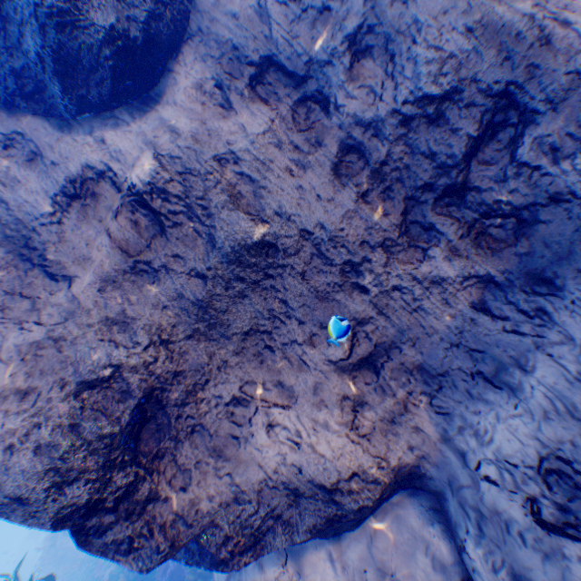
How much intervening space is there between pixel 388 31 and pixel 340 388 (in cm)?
432

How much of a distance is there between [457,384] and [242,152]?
415cm

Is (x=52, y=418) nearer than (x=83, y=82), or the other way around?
(x=52, y=418)

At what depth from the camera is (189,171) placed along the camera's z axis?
145 inches

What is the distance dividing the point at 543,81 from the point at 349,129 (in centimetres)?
201

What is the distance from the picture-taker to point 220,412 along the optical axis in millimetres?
3693

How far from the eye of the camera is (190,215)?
3656mm

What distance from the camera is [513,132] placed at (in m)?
3.31

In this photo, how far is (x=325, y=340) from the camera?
3.90 m

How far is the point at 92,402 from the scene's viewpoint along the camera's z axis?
3.04 metres

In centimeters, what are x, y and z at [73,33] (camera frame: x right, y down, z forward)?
(-242, -288, 325)

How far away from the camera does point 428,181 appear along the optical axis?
3643mm

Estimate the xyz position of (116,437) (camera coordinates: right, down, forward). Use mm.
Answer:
(-1861, 1569, 3109)

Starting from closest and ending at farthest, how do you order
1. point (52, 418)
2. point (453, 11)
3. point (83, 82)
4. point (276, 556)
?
point (52, 418)
point (453, 11)
point (83, 82)
point (276, 556)

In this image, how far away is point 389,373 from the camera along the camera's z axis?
395 centimetres

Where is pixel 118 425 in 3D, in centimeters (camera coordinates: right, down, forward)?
(-186, 146, 314)

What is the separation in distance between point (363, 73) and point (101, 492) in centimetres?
543

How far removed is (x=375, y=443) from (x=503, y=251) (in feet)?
9.40

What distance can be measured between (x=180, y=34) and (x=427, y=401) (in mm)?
5964

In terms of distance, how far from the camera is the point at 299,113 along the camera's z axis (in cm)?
396

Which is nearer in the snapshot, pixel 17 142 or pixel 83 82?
pixel 83 82

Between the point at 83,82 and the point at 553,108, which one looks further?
the point at 83,82

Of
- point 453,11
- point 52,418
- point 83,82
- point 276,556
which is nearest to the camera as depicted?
point 52,418
